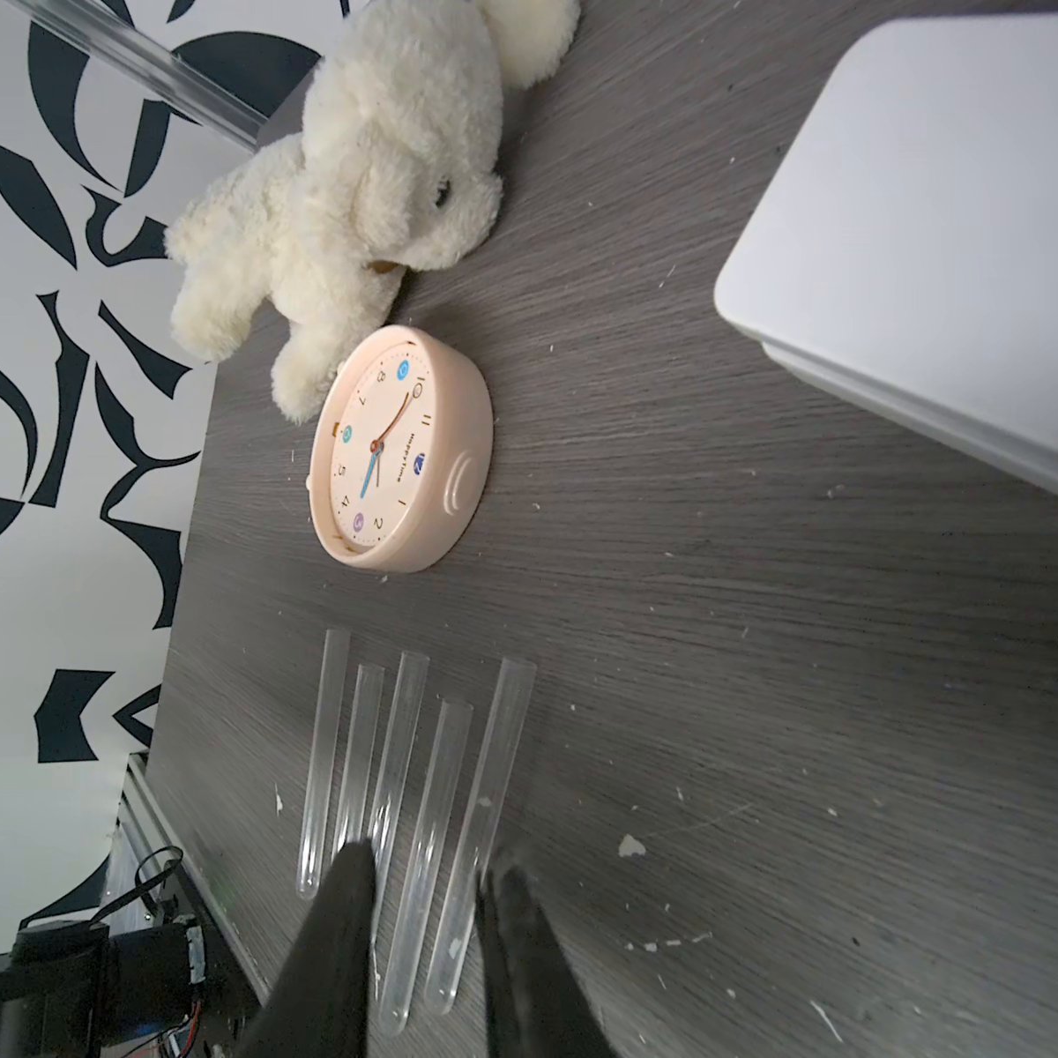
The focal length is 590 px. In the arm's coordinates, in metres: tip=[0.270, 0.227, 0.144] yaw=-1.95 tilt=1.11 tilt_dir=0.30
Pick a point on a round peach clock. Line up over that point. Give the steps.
Round peach clock: at (401, 453)
Where the gripper would land: (810, 812)
Gap right in the picture ≈ -0.148 m
Gap up in the picture ≈ 0.145 m
Picture right, in the arm's axes = (cos(yaw), sin(yaw)) = (cos(-1.95), sin(-1.95)) = (-0.370, -0.929)
Picture up, in the arm's axes = (-sin(yaw), cos(yaw)) = (0.929, -0.370)
Move = gap right × picture right + gap up × picture up = -0.148 × (-0.370, -0.929) + 0.145 × (0.929, -0.370) = (0.189, 0.084) m
New position = tip + move = (0.270, 0.227) + (0.189, 0.084) = (0.459, 0.311) m
Distance to move = √(0.189² + 0.084²) = 0.207 m
Lined up before the move (within 0.02 m)? 0.207 ≥ 0.02, so no
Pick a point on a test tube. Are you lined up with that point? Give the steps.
Test tube: at (513, 689)
Where the gripper would land: (810, 812)
Gap right in the picture ≈ -0.108 m
Gap up in the picture ≈ 0.037 m
Picture right, in the arm's axes = (cos(yaw), sin(yaw)) = (cos(-1.95), sin(-1.95)) = (-0.370, -0.929)
Picture up, in the arm's axes = (-sin(yaw), cos(yaw)) = (0.929, -0.370)
Move = gap right × picture right + gap up × picture up = -0.108 × (-0.370, -0.929) + 0.037 × (0.929, -0.370) = (0.074, 0.087) m
New position = tip + move = (0.270, 0.227) + (0.074, 0.087) = (0.344, 0.314) m
Distance to move = √(0.074² + 0.087²) = 0.114 m
Lined up (within 0.02 m)? 0.114 ≥ 0.02, so no
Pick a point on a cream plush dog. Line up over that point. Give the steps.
Cream plush dog: at (372, 192)
Where the gripper would land: (810, 812)
Gap right in the picture ≈ -0.105 m
Gap up in the picture ≈ 0.236 m
Picture right, in the arm's axes = (cos(yaw), sin(yaw)) = (cos(-1.95), sin(-1.95)) = (-0.370, -0.929)
Picture up, in the arm's axes = (-sin(yaw), cos(yaw)) = (0.929, -0.370)
Move = gap right × picture right + gap up × picture up = -0.105 × (-0.370, -0.929) + 0.236 × (0.929, -0.370) = (0.258, 0.010) m
New position = tip + move = (0.270, 0.227) + (0.258, 0.010) = (0.528, 0.237) m
Distance to move = √(0.258² + 0.010²) = 0.258 m
Lined up before the move (within 0.02 m)? 0.258 ≥ 0.02, so no
